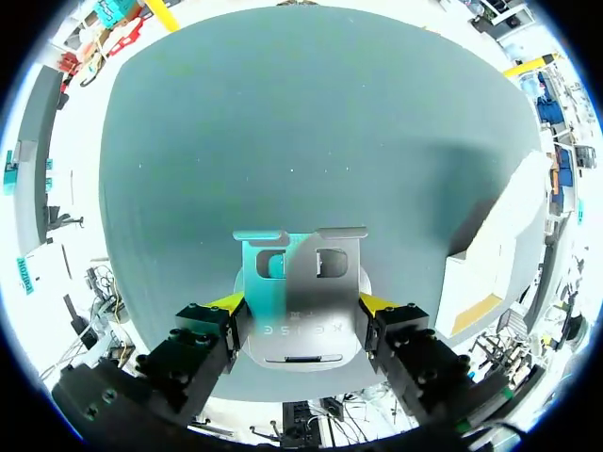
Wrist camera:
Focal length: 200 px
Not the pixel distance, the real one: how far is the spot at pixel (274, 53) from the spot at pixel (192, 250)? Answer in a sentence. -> It comes to 27.3 cm.
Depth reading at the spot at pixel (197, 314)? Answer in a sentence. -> It's roughly 6.9 cm from the lens.
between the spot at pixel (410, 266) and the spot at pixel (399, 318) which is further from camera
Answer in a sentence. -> The more distant is the spot at pixel (410, 266).
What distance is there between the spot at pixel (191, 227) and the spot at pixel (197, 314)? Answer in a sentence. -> That's roughly 17.0 cm.
